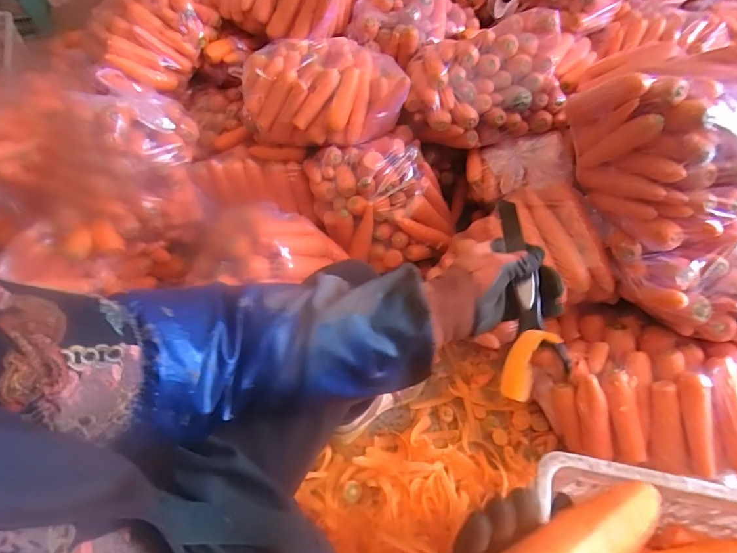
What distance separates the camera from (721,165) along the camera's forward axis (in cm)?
60.1

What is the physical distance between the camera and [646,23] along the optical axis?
1.154 meters

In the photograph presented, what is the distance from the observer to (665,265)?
2.347 ft

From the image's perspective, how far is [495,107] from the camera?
98.6cm

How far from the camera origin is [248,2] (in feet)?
3.599

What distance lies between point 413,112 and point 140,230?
672mm

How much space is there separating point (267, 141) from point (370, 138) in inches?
10.25

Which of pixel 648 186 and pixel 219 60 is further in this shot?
pixel 219 60

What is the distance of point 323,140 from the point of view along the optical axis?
40.31 inches

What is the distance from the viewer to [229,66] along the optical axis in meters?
1.107

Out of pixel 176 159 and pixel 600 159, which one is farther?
pixel 176 159

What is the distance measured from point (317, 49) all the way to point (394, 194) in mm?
382

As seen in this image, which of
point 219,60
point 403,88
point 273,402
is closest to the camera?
point 273,402

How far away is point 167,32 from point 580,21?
104.7cm

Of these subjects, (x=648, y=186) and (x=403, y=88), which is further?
(x=403, y=88)

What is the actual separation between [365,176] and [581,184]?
434 mm

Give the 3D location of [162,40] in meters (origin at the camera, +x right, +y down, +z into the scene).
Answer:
(-0.493, -0.569, 1.047)

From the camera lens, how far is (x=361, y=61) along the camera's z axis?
3.207ft

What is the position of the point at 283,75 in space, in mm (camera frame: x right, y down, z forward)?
(-190, -457, 982)

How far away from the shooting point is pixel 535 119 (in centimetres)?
98.3

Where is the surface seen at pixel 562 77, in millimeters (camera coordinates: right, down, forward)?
(503, -519, 1111)

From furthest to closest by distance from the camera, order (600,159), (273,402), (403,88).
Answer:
1. (403,88)
2. (600,159)
3. (273,402)

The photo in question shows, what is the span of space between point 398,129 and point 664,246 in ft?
2.042
